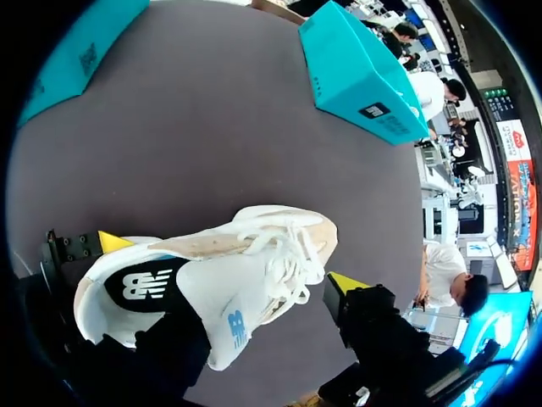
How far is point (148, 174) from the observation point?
0.508ft

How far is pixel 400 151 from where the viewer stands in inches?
20.22

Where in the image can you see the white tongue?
(233, 314)

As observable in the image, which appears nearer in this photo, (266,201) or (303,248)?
(303,248)

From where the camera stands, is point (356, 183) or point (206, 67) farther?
point (356, 183)

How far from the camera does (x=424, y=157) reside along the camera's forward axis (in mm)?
1679

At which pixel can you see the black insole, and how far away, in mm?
[140, 284], 113 mm

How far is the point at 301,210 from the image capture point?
21.3cm

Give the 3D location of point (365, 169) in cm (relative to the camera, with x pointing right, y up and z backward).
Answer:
(18.3, 8.8, -36.2)

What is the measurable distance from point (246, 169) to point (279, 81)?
17.7 cm

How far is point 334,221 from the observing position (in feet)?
0.978

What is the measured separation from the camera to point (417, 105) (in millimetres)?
376

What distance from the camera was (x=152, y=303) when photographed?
4.58 inches

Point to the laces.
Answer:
[284, 263]

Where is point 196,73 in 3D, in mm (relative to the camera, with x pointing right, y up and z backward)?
(-126, 194, -178)

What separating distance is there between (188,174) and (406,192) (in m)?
0.629

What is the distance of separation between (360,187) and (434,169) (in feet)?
9.741

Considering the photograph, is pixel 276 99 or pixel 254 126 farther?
pixel 276 99

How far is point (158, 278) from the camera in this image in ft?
0.405

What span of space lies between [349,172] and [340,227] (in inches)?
4.36
